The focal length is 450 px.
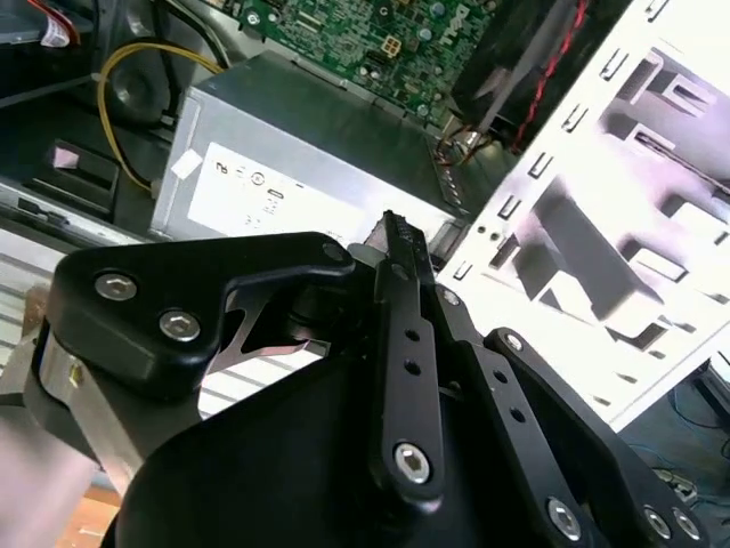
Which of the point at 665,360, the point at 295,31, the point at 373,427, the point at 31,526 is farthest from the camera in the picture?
the point at 665,360

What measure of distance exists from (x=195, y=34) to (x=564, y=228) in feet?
1.01

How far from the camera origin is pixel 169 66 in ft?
1.08

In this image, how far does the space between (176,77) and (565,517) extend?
36.3 cm

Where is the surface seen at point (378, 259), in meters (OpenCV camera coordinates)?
(0.004, -0.003, 0.136)

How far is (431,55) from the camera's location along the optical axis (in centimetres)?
30.9

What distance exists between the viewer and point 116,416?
0.223ft

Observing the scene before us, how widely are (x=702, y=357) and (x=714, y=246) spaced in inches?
5.62

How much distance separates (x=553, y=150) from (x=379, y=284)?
0.12 metres

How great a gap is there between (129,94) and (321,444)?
1.172ft

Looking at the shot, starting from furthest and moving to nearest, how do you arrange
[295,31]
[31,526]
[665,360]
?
[665,360] → [31,526] → [295,31]

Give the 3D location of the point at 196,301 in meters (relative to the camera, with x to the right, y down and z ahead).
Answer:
(-0.030, 0.006, 0.082)

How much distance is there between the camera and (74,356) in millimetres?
74

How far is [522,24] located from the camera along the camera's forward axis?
20.3cm

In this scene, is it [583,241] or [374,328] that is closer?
[374,328]

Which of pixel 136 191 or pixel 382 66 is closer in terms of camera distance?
pixel 136 191

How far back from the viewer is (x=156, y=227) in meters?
0.23

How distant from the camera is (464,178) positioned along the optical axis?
27.4 centimetres

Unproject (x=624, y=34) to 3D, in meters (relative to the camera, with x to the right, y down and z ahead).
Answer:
(0.094, -0.085, 0.161)

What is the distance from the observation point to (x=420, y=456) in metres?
0.07

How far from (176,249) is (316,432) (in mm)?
47

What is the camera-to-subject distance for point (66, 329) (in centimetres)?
7.3

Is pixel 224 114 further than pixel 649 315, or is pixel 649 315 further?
pixel 649 315
